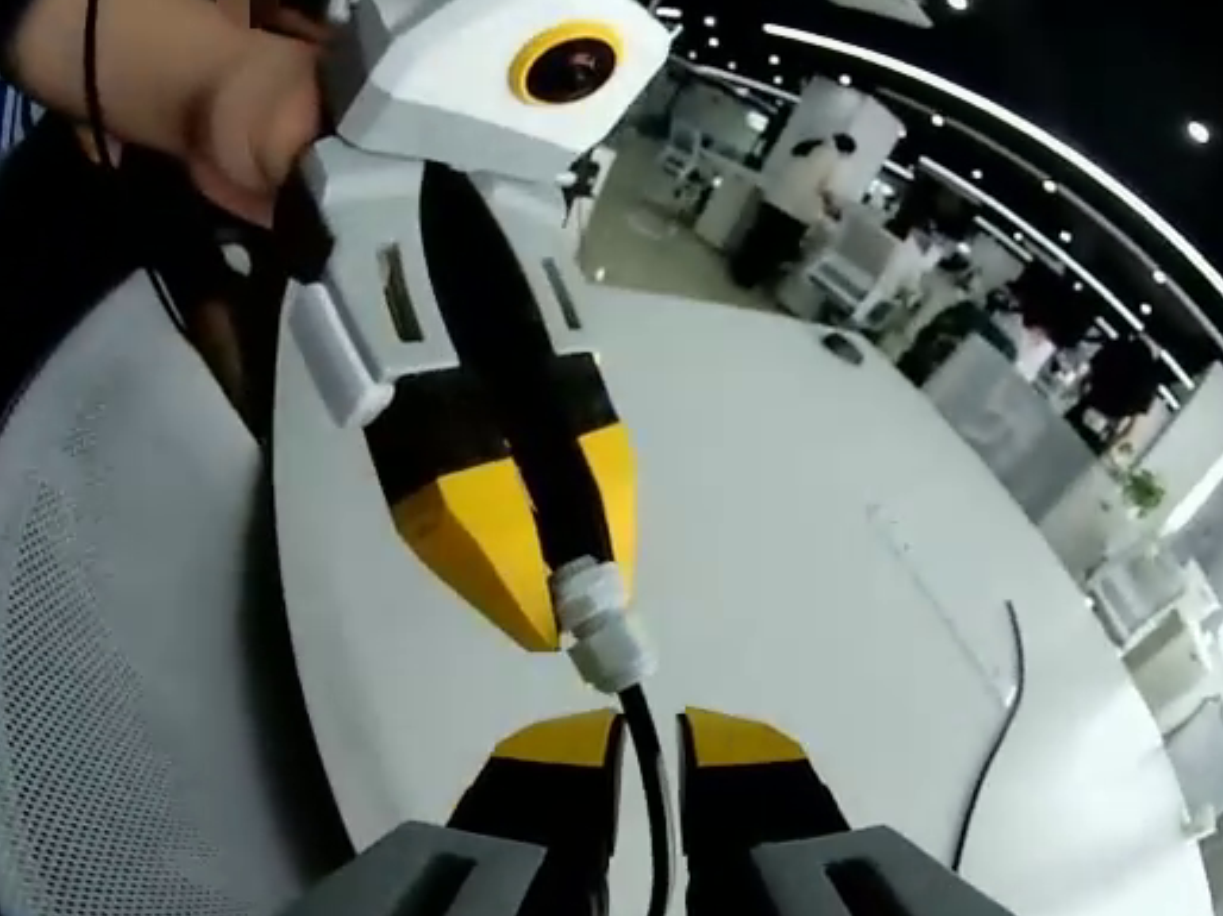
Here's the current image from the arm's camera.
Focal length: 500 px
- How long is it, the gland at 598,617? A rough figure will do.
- 32 mm.
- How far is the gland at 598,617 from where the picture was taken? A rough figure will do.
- 111 mm.
